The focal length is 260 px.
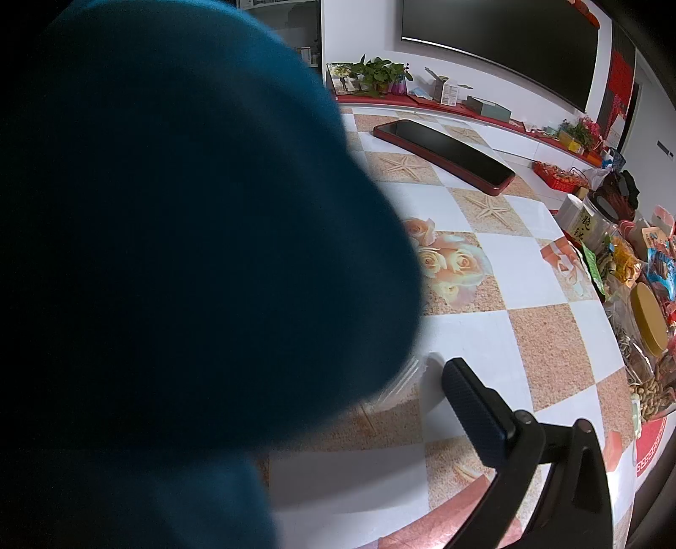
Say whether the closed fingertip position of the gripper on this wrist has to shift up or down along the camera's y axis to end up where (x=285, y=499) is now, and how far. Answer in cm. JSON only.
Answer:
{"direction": "down", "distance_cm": 4.4}

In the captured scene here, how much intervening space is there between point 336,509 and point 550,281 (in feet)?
0.581

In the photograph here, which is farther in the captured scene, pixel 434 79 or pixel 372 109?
pixel 434 79

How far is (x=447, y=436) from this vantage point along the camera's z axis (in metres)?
0.085

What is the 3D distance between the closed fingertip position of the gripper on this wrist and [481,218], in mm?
141

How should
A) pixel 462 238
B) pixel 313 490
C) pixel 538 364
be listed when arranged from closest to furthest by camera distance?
pixel 313 490
pixel 538 364
pixel 462 238

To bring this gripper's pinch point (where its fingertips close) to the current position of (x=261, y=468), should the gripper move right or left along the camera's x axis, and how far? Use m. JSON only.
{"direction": "left", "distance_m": 0.026}

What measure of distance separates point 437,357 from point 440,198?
122 mm

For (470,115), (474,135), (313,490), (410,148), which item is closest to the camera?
(313,490)

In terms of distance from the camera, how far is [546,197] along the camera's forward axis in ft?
3.641

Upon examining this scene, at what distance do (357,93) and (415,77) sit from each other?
1.285 ft

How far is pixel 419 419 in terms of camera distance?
0.090 m

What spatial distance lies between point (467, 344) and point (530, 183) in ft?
5.703

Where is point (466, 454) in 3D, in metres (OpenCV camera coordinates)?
(0.054, 0.067, 0.079)

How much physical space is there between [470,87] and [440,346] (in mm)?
1801

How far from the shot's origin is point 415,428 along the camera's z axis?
8.8cm

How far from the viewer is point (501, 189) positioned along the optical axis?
0.576 feet

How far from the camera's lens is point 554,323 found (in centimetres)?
11.1

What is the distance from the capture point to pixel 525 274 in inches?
5.17

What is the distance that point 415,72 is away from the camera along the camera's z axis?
3.516 ft

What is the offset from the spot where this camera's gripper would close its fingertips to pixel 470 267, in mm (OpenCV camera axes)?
(80, -47, 4)

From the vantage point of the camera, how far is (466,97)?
1.168 metres

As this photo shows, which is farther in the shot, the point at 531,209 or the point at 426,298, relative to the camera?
the point at 531,209

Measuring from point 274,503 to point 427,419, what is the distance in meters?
0.068

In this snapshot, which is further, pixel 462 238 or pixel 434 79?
pixel 434 79

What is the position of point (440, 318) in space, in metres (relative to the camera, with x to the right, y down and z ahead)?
(0.051, 0.014, 0.116)

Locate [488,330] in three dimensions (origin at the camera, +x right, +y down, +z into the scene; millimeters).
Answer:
(77, 21, 111)
